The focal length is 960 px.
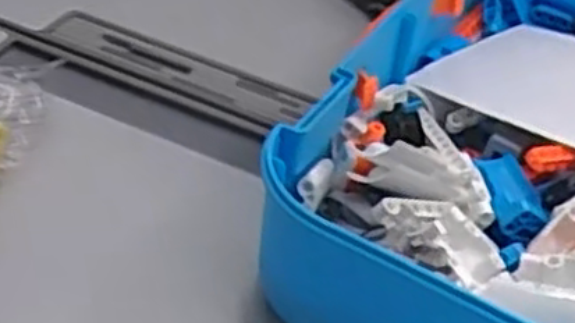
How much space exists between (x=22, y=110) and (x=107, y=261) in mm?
116

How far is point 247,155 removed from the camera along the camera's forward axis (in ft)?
1.943

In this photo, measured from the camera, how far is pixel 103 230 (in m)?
0.538

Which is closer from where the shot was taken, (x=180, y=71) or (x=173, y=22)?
(x=180, y=71)

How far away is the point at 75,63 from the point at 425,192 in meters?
0.271

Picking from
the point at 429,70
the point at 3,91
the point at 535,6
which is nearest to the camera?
the point at 3,91

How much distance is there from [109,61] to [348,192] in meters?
0.219

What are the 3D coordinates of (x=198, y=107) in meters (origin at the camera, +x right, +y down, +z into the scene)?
(-0.059, -0.036, 0.631)

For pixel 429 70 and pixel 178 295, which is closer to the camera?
pixel 178 295

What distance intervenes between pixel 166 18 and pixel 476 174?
398 mm

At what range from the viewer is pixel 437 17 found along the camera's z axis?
65.0cm

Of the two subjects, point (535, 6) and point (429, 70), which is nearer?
point (429, 70)

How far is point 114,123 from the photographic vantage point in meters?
0.611

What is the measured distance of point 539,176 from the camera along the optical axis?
54.1cm

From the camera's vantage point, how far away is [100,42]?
0.662m

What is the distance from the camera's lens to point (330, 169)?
1.757 ft

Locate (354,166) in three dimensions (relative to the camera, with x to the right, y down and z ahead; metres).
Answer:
(0.036, 0.002, 0.519)

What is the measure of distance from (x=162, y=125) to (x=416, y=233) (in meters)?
0.225

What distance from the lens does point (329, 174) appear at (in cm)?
53.0

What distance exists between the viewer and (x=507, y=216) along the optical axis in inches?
20.53

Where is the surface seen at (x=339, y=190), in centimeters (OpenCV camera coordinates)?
(2.8, 1.5, 52.2)

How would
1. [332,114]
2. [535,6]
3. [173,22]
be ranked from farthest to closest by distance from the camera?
1. [173,22]
2. [535,6]
3. [332,114]

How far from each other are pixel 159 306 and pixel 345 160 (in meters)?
0.128
